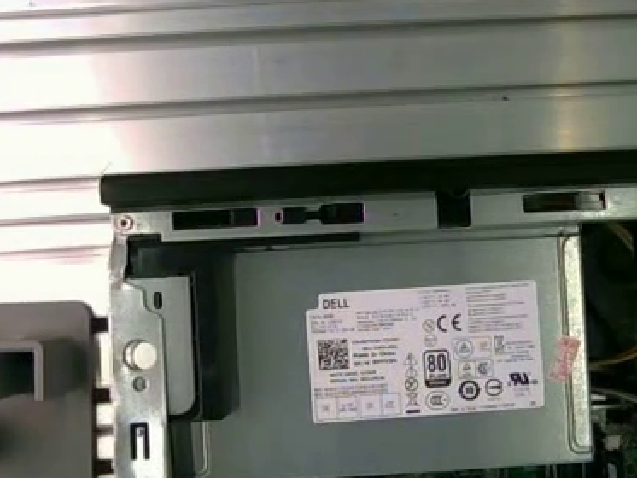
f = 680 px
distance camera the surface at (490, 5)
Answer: 397 millimetres
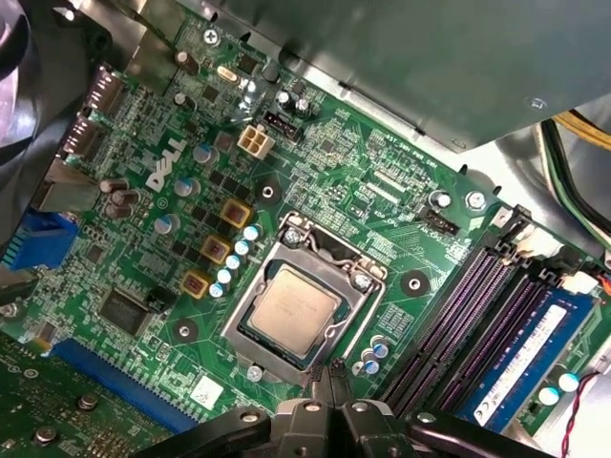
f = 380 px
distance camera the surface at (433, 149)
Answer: 168 millimetres
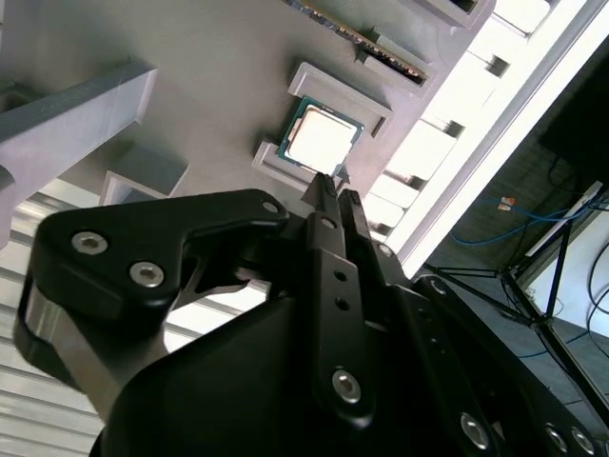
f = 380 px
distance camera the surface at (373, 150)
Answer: 226 millimetres
